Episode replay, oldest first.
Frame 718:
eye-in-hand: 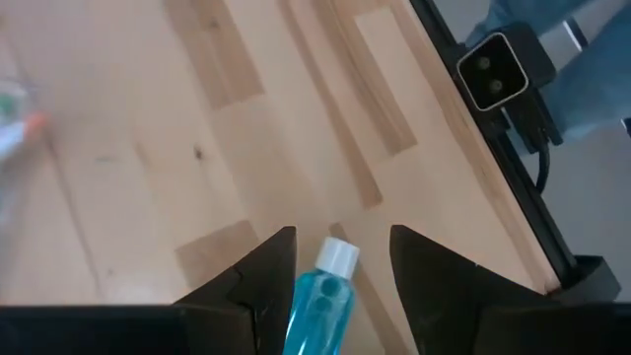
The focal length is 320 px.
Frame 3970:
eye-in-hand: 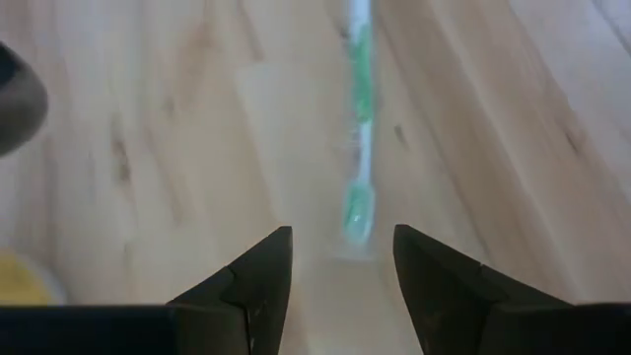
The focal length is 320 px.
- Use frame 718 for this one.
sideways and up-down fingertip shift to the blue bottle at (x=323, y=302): Left by 7 millimetres, then down by 66 millimetres
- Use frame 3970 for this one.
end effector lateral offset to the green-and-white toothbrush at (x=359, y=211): Right by 12 millimetres
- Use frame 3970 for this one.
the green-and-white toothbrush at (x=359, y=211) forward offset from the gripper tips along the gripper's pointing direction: 58 millimetres
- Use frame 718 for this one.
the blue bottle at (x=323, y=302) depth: 174 millimetres
